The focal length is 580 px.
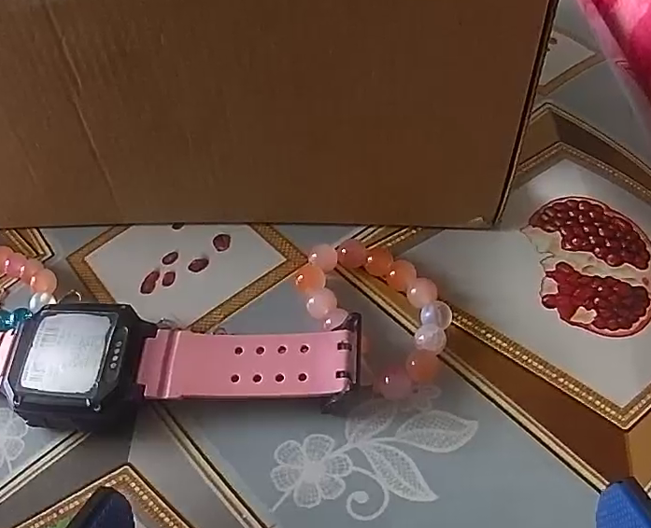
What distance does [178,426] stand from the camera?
16.7cm

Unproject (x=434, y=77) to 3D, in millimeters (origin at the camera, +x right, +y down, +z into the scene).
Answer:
(30, -54, 156)

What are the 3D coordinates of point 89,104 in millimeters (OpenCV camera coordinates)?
(-76, -53, 170)

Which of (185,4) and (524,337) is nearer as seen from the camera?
(185,4)

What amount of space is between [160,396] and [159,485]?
1.04 inches

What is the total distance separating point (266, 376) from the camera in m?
0.163

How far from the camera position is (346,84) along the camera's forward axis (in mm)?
161

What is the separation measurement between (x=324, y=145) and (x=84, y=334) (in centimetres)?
9.7

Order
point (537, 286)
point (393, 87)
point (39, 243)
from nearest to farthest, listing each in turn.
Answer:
point (393, 87) < point (537, 286) < point (39, 243)

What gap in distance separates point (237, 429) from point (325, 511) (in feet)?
0.120

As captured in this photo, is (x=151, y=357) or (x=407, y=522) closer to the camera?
(x=407, y=522)

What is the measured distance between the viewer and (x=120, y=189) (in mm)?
203

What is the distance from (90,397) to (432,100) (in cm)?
13.4

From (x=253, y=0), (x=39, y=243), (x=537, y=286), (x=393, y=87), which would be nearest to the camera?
(x=253, y=0)

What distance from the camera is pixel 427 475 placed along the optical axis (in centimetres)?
15.2

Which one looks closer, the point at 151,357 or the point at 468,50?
the point at 468,50

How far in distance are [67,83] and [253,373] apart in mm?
108

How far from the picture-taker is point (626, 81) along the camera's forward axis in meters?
0.274

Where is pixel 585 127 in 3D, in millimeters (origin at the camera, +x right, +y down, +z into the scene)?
(117, -66, 240)

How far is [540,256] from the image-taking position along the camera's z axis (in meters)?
0.197

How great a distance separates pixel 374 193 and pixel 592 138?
114mm

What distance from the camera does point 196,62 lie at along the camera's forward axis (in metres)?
0.157

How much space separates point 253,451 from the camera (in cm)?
16.0
